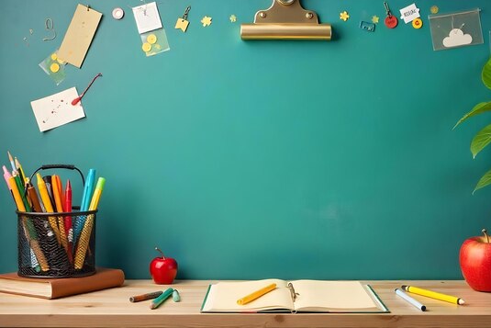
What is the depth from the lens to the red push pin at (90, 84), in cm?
156.3
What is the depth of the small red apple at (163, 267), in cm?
148.1
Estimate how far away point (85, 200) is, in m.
1.46
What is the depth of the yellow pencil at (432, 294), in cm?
133.6
